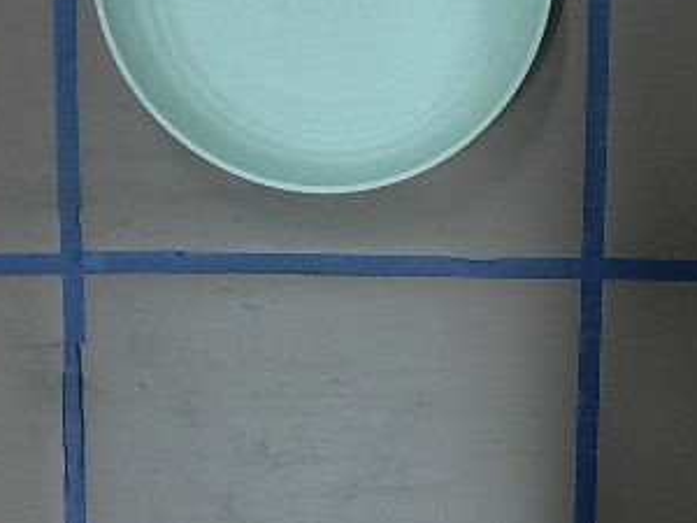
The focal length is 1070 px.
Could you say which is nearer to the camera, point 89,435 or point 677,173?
point 677,173

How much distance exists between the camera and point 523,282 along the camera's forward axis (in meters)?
0.495

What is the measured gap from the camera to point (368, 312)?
0.506m

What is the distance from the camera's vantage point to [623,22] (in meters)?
0.482

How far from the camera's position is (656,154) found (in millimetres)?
483

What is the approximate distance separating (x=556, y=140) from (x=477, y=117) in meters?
0.042

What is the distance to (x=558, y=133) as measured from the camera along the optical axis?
0.489 m

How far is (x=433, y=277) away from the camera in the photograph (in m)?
0.501

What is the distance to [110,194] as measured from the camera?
0.520 m

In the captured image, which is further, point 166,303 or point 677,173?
point 166,303

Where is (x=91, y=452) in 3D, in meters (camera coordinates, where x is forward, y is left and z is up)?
(0.529, 0.120, -0.091)

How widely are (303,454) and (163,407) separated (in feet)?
0.227

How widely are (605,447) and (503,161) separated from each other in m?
0.143

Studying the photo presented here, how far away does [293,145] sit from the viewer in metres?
0.500

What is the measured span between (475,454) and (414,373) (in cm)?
4.8

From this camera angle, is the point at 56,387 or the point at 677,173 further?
the point at 56,387

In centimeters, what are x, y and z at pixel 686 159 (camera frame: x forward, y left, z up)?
(48.1, -15.5, 4.7)

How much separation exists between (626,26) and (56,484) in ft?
1.125

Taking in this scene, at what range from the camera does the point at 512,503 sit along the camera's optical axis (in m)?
0.502

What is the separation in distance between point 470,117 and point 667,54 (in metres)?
0.096

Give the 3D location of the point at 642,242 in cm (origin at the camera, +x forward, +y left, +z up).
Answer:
(48.6, -13.6, 0.9)
